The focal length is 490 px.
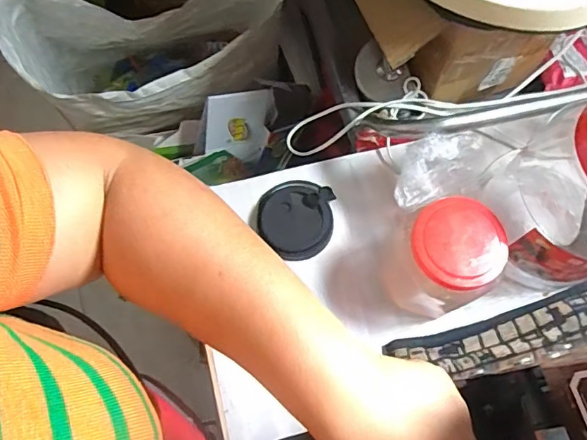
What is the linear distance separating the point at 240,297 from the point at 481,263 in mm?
271

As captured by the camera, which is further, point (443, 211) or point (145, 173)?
point (443, 211)

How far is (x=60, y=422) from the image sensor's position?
214mm

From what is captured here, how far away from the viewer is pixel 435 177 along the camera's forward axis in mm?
511

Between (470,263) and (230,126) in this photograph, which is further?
(230,126)

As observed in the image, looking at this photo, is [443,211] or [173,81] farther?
[173,81]

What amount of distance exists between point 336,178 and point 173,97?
0.357m

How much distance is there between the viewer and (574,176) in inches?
24.08

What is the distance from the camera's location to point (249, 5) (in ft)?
3.031

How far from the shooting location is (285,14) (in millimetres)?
1030

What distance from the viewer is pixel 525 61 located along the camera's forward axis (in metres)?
0.618

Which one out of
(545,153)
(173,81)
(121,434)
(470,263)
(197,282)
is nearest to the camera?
(121,434)

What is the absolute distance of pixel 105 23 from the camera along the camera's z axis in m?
0.821

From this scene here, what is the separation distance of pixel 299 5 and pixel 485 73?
532 mm

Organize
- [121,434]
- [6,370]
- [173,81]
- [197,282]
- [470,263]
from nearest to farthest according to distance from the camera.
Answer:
[6,370] → [121,434] → [197,282] → [470,263] → [173,81]

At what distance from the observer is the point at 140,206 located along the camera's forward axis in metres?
0.277

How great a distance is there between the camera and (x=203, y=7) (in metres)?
0.875

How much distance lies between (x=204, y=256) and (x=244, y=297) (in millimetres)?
32

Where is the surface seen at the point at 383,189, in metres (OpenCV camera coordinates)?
(0.109, -0.037, 0.588)

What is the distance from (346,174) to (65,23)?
0.590m

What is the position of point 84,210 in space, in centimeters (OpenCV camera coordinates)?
(-11.7, -0.5, 27.2)

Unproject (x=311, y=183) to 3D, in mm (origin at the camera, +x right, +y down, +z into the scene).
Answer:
(22, -44, 590)

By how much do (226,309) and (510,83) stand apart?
1.816 ft
